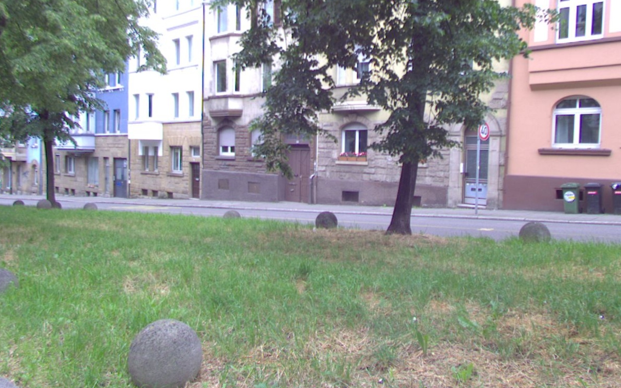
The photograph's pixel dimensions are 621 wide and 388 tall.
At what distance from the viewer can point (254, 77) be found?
2685cm

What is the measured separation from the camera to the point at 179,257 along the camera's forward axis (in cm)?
750

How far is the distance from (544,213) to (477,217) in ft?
7.07

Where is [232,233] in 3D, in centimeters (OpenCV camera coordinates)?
(-142, 69, 966)

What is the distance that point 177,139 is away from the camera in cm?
3177

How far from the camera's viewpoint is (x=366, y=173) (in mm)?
22035

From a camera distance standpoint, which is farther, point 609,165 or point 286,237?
point 609,165

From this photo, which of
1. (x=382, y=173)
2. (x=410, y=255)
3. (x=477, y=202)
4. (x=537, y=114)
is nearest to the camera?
(x=410, y=255)

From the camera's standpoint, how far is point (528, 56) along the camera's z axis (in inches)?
318

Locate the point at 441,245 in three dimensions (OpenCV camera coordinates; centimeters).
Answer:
(201, 77, 802)

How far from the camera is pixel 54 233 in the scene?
11.1 meters

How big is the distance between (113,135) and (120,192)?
401 centimetres

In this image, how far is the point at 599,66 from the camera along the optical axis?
15.6m

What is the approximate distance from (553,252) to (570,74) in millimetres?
11186

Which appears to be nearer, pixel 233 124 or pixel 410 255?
pixel 410 255

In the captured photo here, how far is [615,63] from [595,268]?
1201 centimetres

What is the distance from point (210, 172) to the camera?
2958 cm

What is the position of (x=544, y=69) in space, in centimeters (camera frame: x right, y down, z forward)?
(757, -392, 1670)

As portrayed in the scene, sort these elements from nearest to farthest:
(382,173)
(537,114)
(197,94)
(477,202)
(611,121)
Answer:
(611,121)
(537,114)
(477,202)
(382,173)
(197,94)

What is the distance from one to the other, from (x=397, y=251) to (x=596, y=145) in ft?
39.1

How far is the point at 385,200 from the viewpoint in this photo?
842 inches

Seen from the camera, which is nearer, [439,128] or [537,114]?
[439,128]

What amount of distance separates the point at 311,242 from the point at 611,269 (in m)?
4.19
